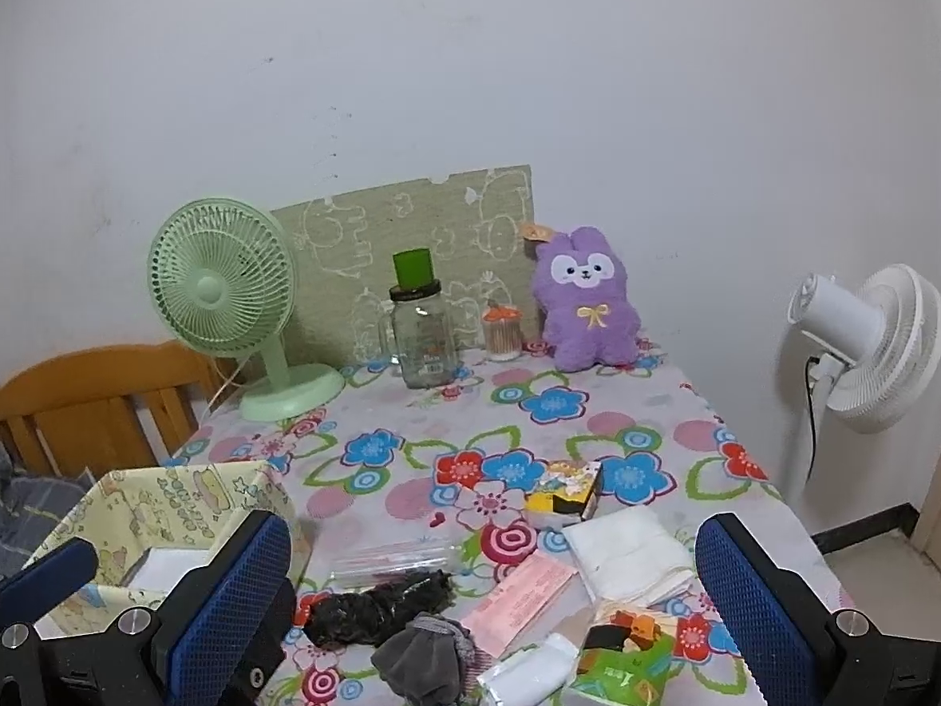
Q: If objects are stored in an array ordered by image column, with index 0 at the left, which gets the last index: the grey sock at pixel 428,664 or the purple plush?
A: the purple plush
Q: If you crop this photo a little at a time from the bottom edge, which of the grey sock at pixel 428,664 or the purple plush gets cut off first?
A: the grey sock
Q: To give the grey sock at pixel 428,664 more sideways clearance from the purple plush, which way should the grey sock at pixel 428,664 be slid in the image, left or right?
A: left
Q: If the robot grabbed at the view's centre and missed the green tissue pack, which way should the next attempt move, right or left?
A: right
